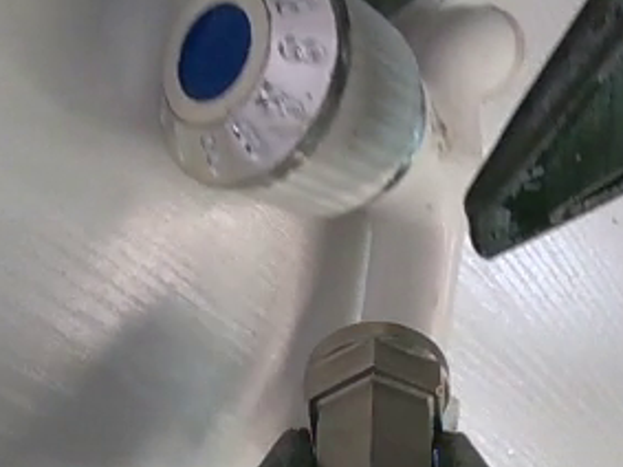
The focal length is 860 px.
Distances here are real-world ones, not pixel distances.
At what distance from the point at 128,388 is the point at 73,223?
0.098 feet

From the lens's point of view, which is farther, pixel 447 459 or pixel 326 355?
pixel 326 355

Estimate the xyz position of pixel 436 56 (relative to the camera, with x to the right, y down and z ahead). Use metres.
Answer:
(0.025, -0.035, 0.176)

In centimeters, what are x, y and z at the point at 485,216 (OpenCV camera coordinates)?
(2.5, -0.2, 12.3)

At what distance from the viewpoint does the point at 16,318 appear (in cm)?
13.8

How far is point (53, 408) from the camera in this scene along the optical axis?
141mm

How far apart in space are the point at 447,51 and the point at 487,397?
92mm

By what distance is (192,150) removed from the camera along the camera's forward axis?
140mm

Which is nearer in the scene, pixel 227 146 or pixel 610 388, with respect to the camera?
pixel 227 146

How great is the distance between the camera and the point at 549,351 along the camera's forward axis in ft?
0.780

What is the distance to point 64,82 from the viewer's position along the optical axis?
0.470 ft

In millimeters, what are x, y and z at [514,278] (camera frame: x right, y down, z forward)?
(54, 12, 225)

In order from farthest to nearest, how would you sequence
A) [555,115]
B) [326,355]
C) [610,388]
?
1. [610,388]
2. [326,355]
3. [555,115]

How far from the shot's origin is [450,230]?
165mm

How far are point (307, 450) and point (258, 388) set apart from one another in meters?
0.039

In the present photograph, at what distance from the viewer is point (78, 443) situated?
0.144m

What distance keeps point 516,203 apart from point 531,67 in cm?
11.5

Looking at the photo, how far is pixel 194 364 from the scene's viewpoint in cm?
15.9

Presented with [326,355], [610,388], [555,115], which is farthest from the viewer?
[610,388]

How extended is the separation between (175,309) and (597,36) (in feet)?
0.280

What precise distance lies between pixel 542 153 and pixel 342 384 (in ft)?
0.161

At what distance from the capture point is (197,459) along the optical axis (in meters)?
0.159
